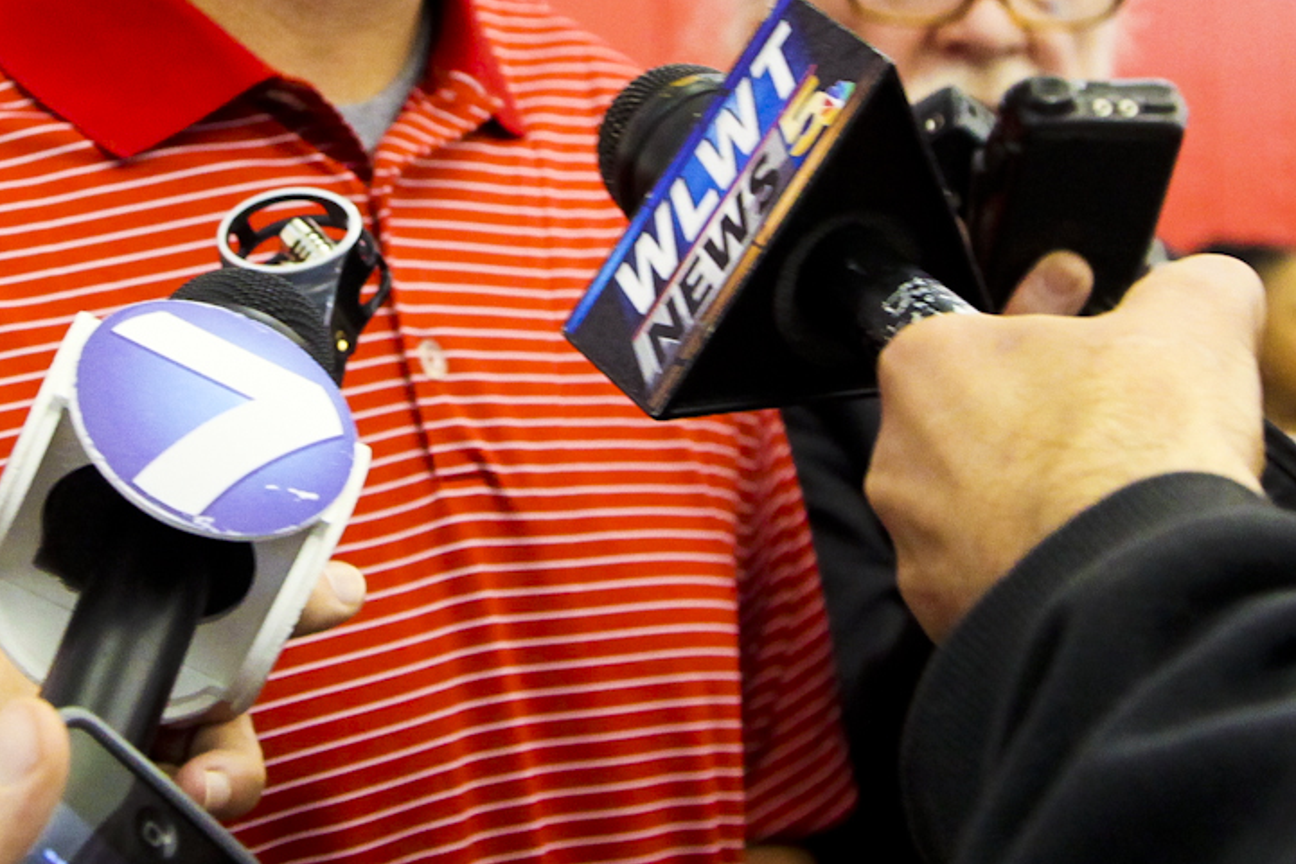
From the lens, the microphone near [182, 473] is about 61.8cm away.
